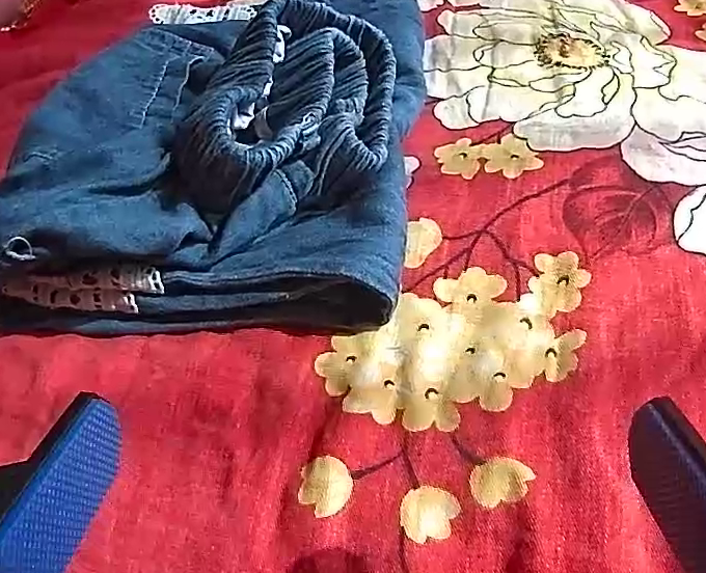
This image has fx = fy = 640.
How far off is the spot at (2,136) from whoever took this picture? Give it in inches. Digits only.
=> 15.3
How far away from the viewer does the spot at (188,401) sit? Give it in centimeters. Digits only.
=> 21.1
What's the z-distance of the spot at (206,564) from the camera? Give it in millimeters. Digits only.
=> 172
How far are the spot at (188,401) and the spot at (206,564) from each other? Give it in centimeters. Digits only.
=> 5.9
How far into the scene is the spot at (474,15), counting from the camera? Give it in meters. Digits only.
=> 0.350
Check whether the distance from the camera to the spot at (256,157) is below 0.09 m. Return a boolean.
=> False
